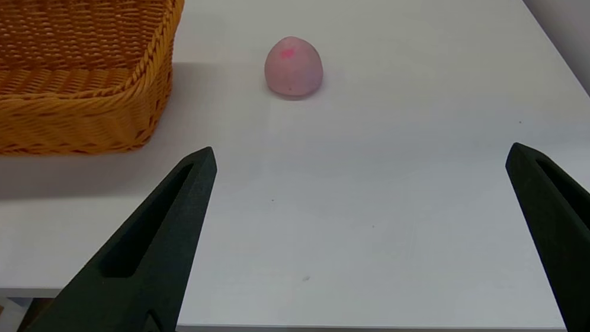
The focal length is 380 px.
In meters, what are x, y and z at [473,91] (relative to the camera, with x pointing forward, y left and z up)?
(0.394, -0.190, 0.079)

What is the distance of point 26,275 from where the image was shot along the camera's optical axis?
0.294 metres

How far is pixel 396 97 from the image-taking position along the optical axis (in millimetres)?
397

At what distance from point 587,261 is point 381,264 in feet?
0.657

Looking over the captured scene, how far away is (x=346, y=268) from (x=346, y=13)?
385mm

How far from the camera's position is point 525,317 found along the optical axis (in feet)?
0.773

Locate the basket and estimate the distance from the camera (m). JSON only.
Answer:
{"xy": [64, 118], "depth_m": 0.324}

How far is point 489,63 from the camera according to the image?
0.425 m

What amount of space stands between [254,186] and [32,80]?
1.019ft

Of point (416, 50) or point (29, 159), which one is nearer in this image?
point (29, 159)

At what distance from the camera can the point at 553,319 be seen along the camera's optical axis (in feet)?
0.763

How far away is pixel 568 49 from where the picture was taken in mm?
446

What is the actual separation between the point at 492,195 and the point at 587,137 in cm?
12.8

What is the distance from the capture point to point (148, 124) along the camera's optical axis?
36.8cm

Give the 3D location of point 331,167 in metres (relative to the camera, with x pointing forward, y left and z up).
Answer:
(0.339, -0.033, -0.001)

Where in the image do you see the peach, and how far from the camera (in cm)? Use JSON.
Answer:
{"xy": [294, 67], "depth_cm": 38.5}

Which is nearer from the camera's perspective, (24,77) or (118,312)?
(118,312)

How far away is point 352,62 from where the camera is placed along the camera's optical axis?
44.7 centimetres

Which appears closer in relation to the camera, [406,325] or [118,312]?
[118,312]
